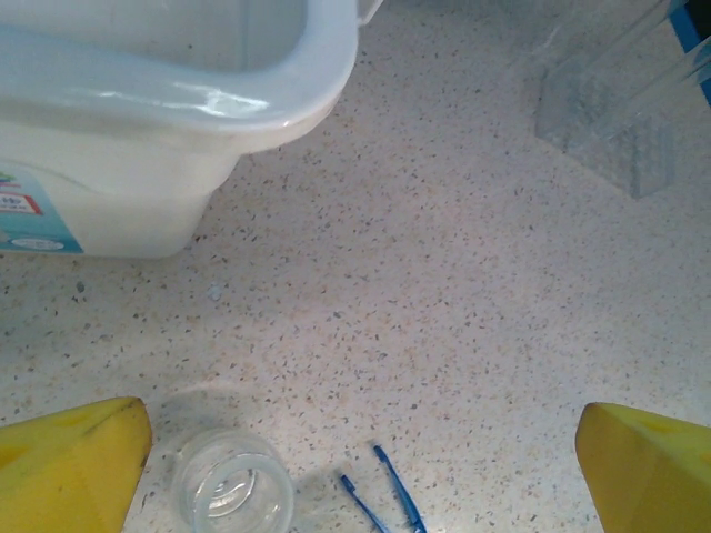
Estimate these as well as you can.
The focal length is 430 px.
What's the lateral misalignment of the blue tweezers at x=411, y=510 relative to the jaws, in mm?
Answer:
29 millimetres to the right
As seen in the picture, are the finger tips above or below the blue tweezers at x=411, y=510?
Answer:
above
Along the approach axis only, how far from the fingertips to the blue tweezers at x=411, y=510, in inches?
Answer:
3.4 inches
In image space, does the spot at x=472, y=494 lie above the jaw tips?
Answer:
no
